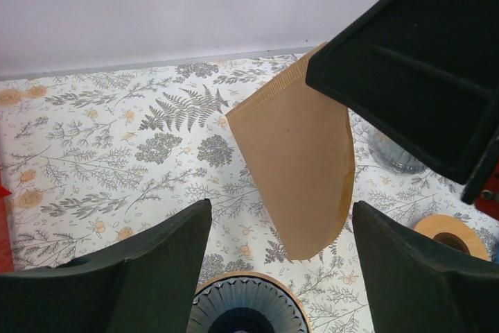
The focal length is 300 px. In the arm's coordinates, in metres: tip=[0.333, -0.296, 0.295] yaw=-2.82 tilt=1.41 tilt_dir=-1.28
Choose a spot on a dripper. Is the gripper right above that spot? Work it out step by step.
Dripper: at (244, 309)
Where the gripper would land: (252, 293)
Error right in the image ≈ -0.012 m
Error up in the image ≈ -0.034 m
Image right, in the arm's axes = (cos(yaw), sin(yaw)) = (cos(-2.82), sin(-2.82)) = (-0.949, -0.316)
Image up, in the arm's axes = (-sin(yaw), cos(yaw)) = (0.316, -0.949)
Move = error right · image right + error up · image up = -0.012 · (-0.949, -0.316) + (-0.034) · (0.316, -0.949) = (0.001, 0.036) m
Target = tip + move = (0.333, -0.296) + (0.001, 0.036) = (0.334, -0.260) m
Length of the move = √(0.001² + 0.036²) = 0.036 m
Lined up (within 0.02 m)? 0.036 ≥ 0.02, so no
